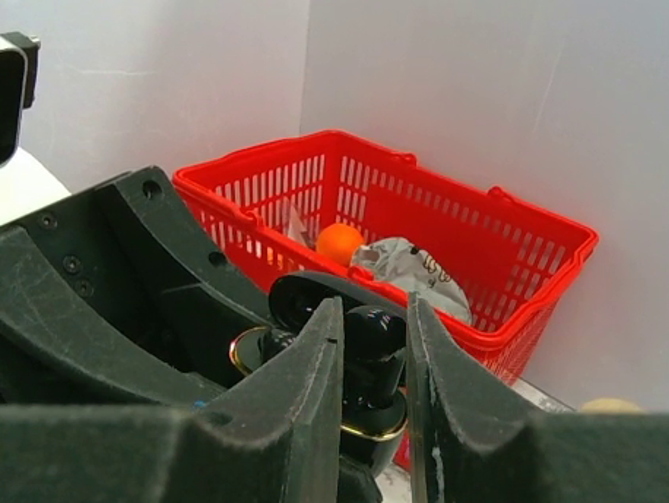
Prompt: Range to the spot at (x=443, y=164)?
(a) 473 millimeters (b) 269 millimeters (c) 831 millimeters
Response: c

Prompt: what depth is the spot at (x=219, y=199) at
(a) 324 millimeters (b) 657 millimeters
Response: b

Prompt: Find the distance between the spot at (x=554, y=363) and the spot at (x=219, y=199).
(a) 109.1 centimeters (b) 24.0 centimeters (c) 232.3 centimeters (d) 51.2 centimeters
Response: d

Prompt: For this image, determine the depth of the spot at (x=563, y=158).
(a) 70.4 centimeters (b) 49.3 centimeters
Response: a

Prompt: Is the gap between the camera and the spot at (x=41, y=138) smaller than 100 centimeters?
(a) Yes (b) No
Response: a

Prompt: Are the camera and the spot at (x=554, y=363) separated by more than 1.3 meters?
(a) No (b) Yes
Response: a

